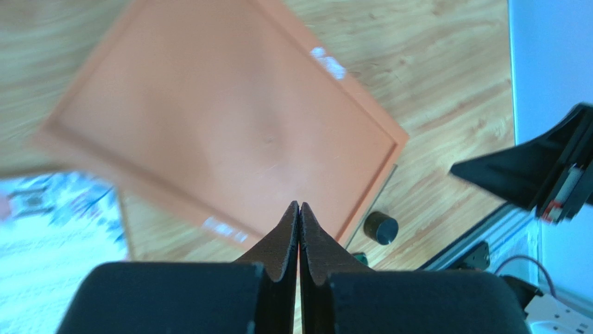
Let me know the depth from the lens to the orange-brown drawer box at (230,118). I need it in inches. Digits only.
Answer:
13
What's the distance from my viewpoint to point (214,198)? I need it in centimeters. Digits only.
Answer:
34
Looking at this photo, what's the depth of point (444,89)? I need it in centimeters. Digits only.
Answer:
50
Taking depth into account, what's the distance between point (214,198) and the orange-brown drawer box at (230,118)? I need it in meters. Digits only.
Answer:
0.09
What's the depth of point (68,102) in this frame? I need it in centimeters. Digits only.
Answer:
27
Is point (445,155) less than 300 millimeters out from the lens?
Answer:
no
